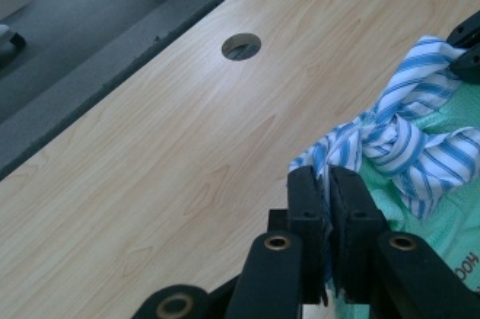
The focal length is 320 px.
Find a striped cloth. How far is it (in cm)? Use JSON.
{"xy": [429, 163], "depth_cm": 12.4}
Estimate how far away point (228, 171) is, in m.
0.300
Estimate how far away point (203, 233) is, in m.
0.273
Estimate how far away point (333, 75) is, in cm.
34.4
